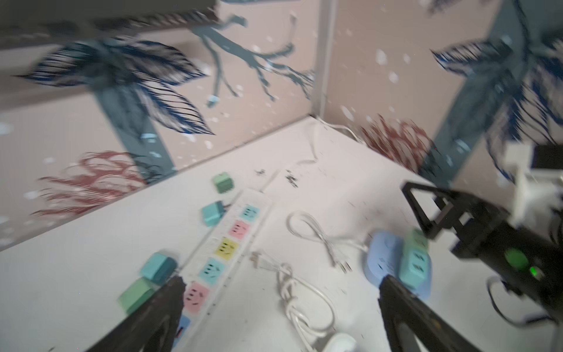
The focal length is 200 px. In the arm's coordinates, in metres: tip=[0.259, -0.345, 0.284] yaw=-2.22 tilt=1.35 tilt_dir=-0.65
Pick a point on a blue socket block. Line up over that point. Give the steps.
Blue socket block: pixel (382, 259)
Going straight down, the gripper lands: below the picture
Error right in the picture ≈ 0.182 m
Error up in the picture ≈ 0.136 m
Picture right, in the arm's axes = (cos(yaw), sin(yaw)) = (cos(-2.22), sin(-2.22)) = (-0.605, -0.797)
Picture up, in the arm's axes = (-sin(yaw), cos(yaw)) = (0.797, -0.605)
Move = error right × picture right + error up × picture up = 0.182 × (-0.605, -0.797) + 0.136 × (0.797, -0.605) = (-0.002, -0.227) m
Target = tip + move = (0.259, -0.345) + (-0.002, -0.227) = (0.257, -0.572) m
Length of the move = √((-0.002)² + (-0.227)²) = 0.227 m
Lined up before moving (within 0.02 m)? 0.227 ≥ 0.02, so no
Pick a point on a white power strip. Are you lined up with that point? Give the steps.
White power strip: pixel (225, 246)
Going straight down, the gripper lands: below the picture
Error right in the picture ≈ -0.100 m
Error up in the picture ≈ 0.165 m
Picture right, in the arm's axes = (cos(yaw), sin(yaw)) = (cos(-2.22), sin(-2.22)) = (-0.605, -0.797)
Picture up, in the arm's axes = (-sin(yaw), cos(yaw)) = (0.797, -0.605)
Move = error right × picture right + error up × picture up = -0.100 × (-0.605, -0.797) + 0.165 × (0.797, -0.605) = (0.192, -0.020) m
Target = tip + move = (0.259, -0.345) + (0.192, -0.020) = (0.451, -0.365) m
Length of the move = √(0.192² + (-0.020)²) = 0.193 m
Lined up (within 0.02 m)? 0.193 ≥ 0.02, so no
